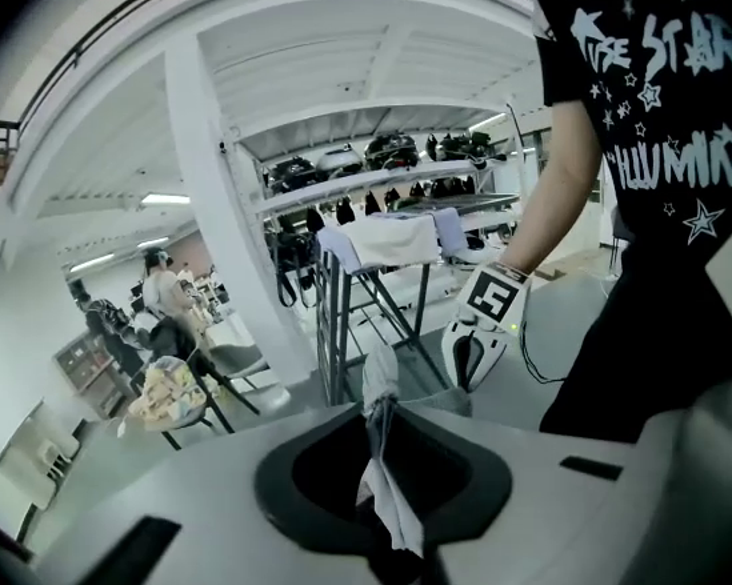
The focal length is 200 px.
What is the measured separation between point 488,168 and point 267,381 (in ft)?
7.652

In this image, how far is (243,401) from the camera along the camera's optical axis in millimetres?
1062

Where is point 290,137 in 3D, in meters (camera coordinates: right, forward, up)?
(-0.517, 1.144, 1.051)

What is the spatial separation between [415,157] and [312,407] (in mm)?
1625

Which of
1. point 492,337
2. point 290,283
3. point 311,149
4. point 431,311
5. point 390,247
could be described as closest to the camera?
point 492,337

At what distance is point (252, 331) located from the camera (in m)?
1.127

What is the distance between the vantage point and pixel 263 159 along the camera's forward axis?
1.358m

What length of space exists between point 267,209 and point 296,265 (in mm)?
359

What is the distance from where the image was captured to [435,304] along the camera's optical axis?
211.3 cm

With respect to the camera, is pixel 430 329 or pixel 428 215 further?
pixel 430 329

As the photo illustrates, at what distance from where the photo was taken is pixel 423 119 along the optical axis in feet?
4.229

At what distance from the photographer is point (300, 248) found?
1103 mm

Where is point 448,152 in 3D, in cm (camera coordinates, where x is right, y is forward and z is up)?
(60.9, 128.3, 105.7)

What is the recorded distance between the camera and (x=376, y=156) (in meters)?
1.114

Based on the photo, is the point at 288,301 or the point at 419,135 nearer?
the point at 288,301

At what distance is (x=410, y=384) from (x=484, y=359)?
3.196ft

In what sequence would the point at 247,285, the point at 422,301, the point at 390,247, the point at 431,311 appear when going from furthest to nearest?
the point at 431,311 → the point at 247,285 → the point at 422,301 → the point at 390,247

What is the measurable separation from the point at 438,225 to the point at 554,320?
5.126ft

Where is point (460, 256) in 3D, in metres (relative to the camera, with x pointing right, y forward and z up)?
(0.755, 1.515, 0.293)

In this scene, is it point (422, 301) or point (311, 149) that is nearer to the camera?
point (422, 301)

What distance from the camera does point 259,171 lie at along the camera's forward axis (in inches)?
55.09

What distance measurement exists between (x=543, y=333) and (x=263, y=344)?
1.951 metres

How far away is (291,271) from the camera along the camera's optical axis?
1.161 metres
